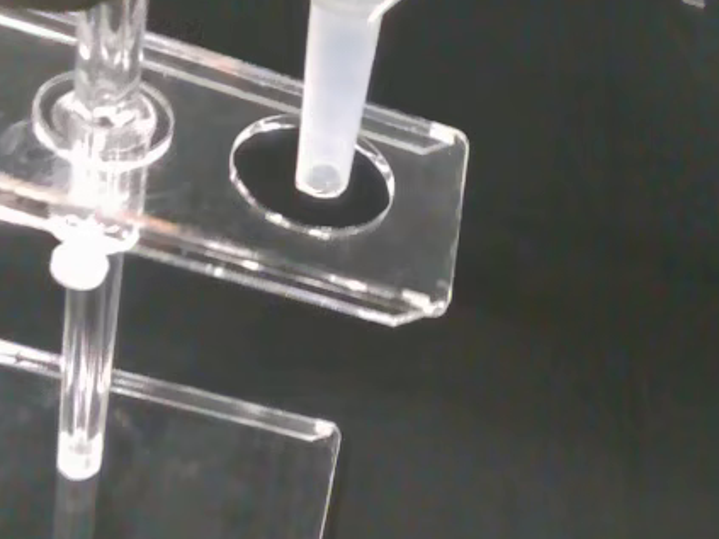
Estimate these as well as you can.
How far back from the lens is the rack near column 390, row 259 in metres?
0.274 meters
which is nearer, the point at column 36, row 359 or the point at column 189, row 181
The point at column 189, row 181
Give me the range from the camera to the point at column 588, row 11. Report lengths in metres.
0.753 meters
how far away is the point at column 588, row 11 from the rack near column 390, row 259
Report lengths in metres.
0.537 meters
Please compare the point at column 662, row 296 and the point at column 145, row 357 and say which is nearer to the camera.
The point at column 145, row 357
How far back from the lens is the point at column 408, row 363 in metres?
0.497 meters
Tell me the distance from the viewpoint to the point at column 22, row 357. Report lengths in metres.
0.446 meters
